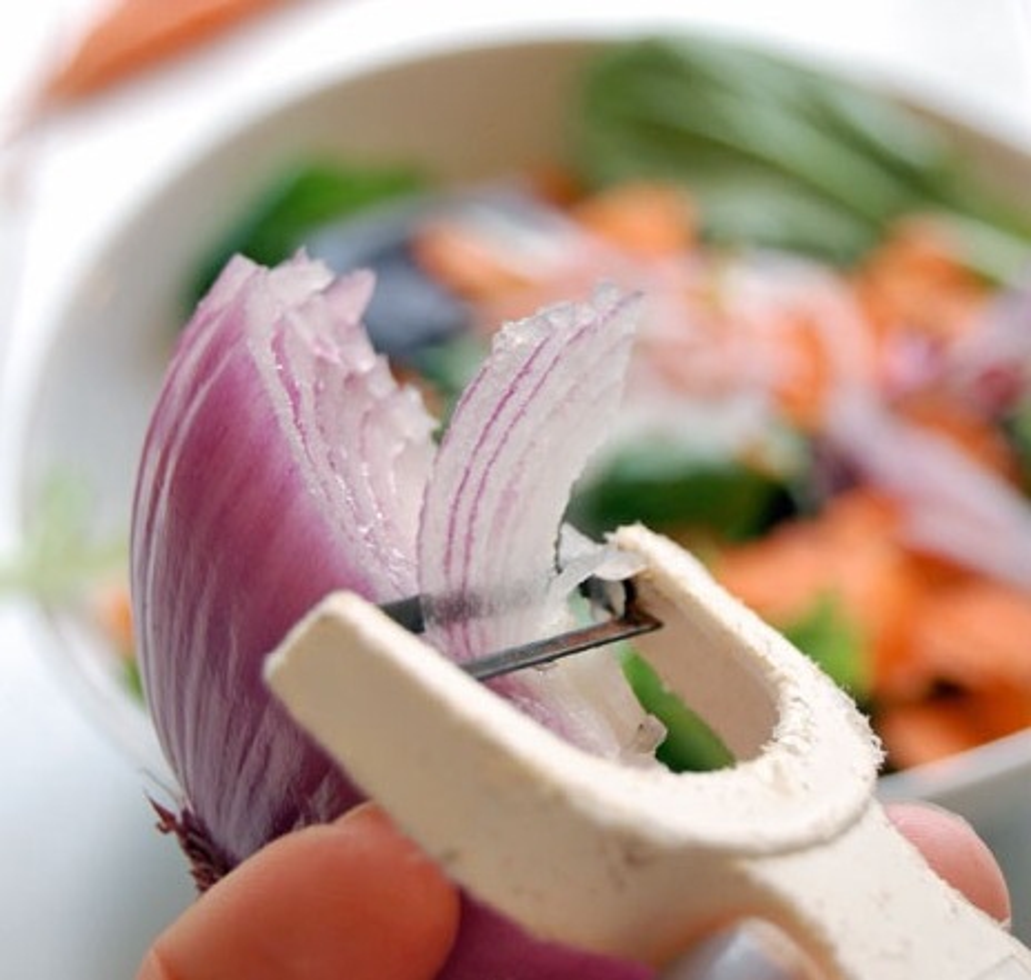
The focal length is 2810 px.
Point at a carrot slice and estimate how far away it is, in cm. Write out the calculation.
Position in the image: (641, 218)
Edges: (574, 207), (694, 227)
Span in pixels = √((694 − 574)² + (227 − 207)²) = 122 px
True span ≈ 2.6 cm
Distance from the camera = focal length × true span ÷ span in pixels = 2810 × 2.6 ÷ 122 = 59.9 cm
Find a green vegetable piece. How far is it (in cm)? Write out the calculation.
Position in the image: (303, 212)
Edges: (187, 298), (409, 167)
Span in pixels = √((409 − 187)² + (298 − 167)²) = 258 px
True span ≈ 5.5 cm
Distance from the camera = focal length × true span ÷ span in pixels = 2810 × 5.5 ÷ 258 = 59.9 cm
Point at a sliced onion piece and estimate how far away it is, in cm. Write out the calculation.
Position in the image: (345, 516)
Edges: (365, 276), (445, 976)
Span in pixels = √((445 − 365)² + (976 − 276)²) = 705 px
True span ≈ 8.4 cm
Distance from the camera = focal length × true span ÷ span in pixels = 2810 × 8.4 ÷ 705 = 33.5 cm
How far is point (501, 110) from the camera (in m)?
0.642
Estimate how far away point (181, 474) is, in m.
0.337
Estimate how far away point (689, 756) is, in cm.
37.2
